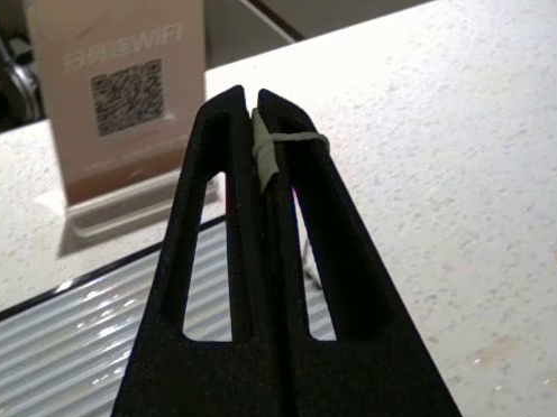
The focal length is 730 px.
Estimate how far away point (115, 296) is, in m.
0.418
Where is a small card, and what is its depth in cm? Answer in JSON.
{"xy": [115, 24], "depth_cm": 39.9}
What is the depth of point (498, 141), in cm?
51.0
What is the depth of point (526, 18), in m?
0.633
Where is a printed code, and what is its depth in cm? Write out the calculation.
Location: (125, 89)
Edge pixels: (94, 107), (161, 88)
Apparent span = sqrt((161 - 94)^2 + (107 - 88)^2) = 70 px
True span: about 4.2 cm
Distance from the camera = focal length * true span / apparent span = 730 * 4.2 / 70 = 43.8 cm
